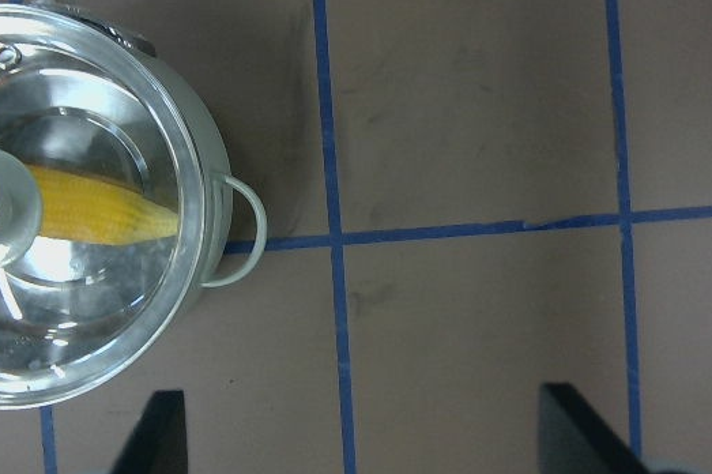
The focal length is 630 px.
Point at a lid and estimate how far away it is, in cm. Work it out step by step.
Position in the image: (76, 102)
Endpoints: (38, 7), (38, 405)
Size in the image = 405 − 7 = 398 px
Physical size ≈ 23.0 cm
Distance from the camera = focal length × physical size / size in the image = 630 × 23.0 / 398 = 36.4 cm
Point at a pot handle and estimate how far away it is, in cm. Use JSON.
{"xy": [240, 234], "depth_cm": 50.0}
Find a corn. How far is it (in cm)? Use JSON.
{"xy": [97, 204], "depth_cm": 38.8}
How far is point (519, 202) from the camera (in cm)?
50.4
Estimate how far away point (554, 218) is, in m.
0.504
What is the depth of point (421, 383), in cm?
50.7
